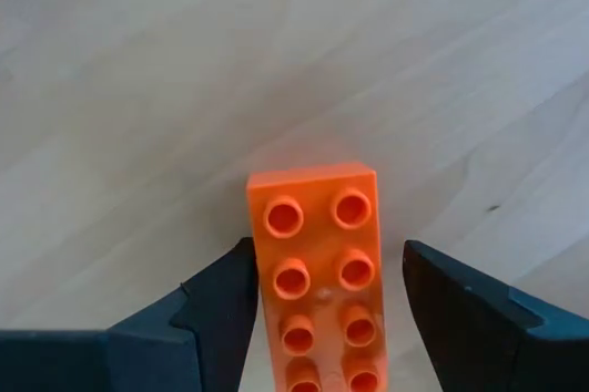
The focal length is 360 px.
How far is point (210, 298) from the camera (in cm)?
7.0
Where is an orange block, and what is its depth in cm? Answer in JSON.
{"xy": [314, 203], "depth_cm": 8.8}
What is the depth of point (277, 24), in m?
0.093
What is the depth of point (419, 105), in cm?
10.2
